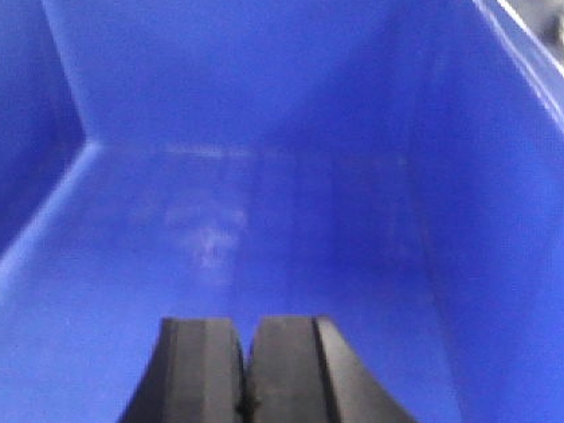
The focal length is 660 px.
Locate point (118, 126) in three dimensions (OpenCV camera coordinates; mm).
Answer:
(-144, -75, 577)

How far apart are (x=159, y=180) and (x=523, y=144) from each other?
32.1cm

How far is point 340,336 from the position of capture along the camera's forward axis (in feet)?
0.350

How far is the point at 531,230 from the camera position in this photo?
0.891 feet

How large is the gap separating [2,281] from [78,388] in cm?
11.1

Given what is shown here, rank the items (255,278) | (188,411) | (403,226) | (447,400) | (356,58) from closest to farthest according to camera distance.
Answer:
(188,411)
(447,400)
(255,278)
(403,226)
(356,58)

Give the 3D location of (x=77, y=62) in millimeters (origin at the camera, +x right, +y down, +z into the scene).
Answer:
(-173, -127, 549)

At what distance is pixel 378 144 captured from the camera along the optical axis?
1.871ft

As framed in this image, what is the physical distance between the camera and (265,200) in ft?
1.684

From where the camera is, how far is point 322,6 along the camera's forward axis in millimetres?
515

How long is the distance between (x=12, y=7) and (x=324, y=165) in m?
0.276

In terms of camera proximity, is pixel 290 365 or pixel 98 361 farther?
pixel 98 361

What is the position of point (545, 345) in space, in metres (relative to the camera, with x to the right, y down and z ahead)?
(0.096, 0.049, 0.253)

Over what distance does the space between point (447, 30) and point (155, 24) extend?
0.230 m

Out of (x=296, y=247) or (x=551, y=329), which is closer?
(x=551, y=329)

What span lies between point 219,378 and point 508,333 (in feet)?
0.747

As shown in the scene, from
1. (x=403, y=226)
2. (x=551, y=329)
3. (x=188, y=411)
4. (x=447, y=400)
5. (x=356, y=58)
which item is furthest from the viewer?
(x=356, y=58)

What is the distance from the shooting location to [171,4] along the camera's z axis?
1.707 feet

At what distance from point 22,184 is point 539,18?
847 millimetres

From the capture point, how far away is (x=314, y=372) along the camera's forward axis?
0.097 m

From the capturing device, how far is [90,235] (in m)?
0.468

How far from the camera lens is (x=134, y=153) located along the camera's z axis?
0.572m

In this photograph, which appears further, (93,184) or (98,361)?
(93,184)
